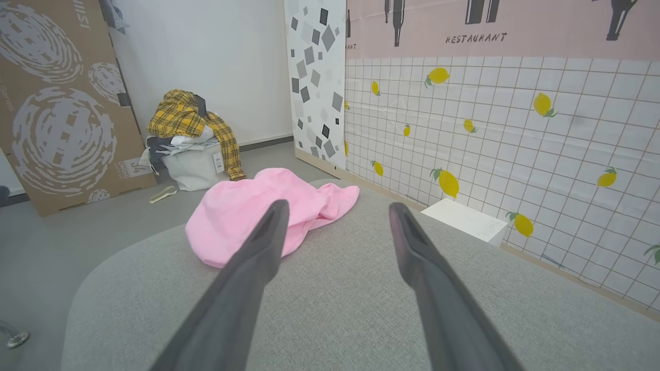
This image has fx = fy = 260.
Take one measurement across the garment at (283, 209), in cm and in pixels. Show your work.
Physical size ~ 30.4 cm
Edges: (188, 237), (358, 188)
Size in pixels = sqrt((358 - 188)**2 + (237 - 188)**2) = 177 px
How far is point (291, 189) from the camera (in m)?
0.390
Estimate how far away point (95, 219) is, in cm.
122.2
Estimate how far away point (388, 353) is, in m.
0.224
